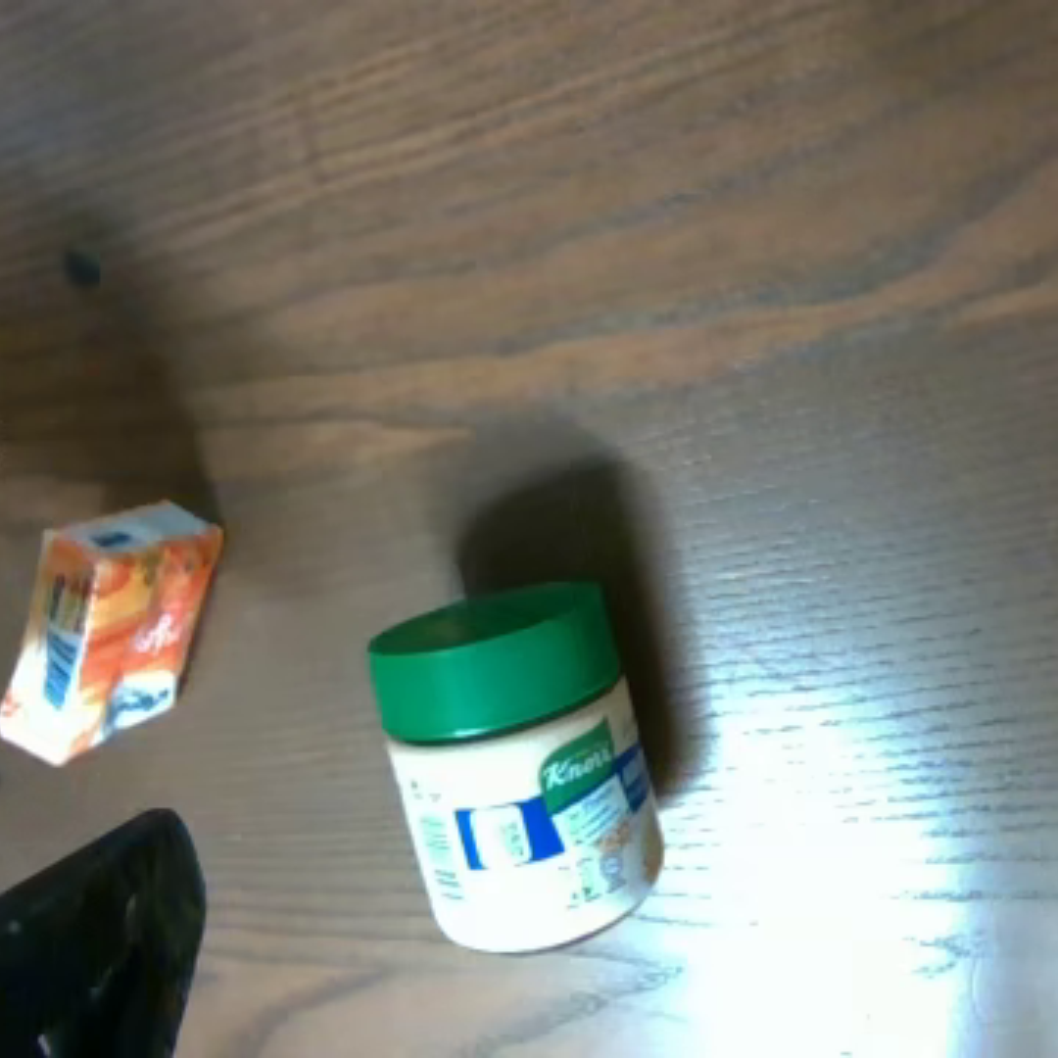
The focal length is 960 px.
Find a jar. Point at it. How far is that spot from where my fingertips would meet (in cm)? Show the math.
Where the fingertips would meet: pixel (653, 875), depth: about 9.5 cm
Jar: pixel (498, 680), depth: about 23.1 cm
Forward = object depth - fingertip depth = 23.1 - 9.5 = 13.6 cm
Right of the fingertips: about -3.8 cm
Down from the fingertips: about 0.3 cm
Distance = sqrt(forward^2 + right^2 + down^2) = sqrt(13.6^2 + (-3.8)^2 + 0.3^2) = 14.1 cm
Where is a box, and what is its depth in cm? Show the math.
Pixel: (124, 568)
Edge pixels: (71, 756), (141, 510)
Apparent size = sqrt((141 - 71)^2 + (756 - 510)^2) = 256 px
Actual size: about 7.9 cm
Distance from the camera = focal length * actual size / apparent size = 960 * 7.9 / 256 = 29.6 cm
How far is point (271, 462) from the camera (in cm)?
30.8
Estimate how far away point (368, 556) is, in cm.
30.5
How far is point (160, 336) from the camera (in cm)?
31.1
